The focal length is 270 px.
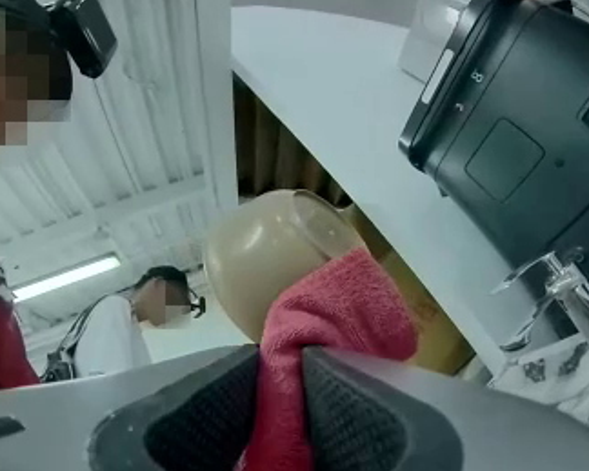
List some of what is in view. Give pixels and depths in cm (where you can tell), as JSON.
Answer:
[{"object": "faucet", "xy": [580, 304]}, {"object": "dark appliance", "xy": [569, 146]}, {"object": "bowl", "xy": [259, 250]}, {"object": "cloth", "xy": [315, 322], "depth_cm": 11.3}]

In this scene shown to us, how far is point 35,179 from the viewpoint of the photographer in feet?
5.237

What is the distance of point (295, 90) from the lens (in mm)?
1281

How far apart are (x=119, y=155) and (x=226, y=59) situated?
1163mm

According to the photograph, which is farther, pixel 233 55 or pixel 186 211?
pixel 186 211

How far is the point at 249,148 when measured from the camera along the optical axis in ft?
7.854

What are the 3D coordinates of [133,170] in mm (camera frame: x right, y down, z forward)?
(-1378, -544, 2084)

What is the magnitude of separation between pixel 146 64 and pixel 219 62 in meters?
0.513

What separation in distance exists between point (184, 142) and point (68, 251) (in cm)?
159.0

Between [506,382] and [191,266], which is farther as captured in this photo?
[191,266]

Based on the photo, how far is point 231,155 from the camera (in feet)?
7.223

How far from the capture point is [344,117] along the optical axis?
117.2 cm

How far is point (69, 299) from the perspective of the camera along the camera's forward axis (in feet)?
9.302

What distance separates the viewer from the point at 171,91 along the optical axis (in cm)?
173.5

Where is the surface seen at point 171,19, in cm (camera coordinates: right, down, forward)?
(-77.3, -136.0, 133.2)

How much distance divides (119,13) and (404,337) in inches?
79.07

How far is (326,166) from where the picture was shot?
1.092m
